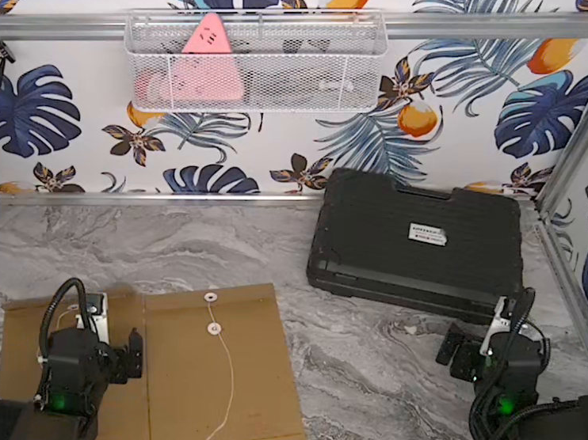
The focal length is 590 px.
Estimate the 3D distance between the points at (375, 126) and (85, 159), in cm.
58.6
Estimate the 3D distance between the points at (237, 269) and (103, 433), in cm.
39.2
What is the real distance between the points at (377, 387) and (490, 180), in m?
0.569
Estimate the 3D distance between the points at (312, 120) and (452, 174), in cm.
34.5
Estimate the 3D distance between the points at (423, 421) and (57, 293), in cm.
60.1
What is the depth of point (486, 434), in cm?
73.1
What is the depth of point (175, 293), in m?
1.100
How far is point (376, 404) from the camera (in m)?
0.958
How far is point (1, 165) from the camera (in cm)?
122.6
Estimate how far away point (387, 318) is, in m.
1.059
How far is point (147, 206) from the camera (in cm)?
123.0
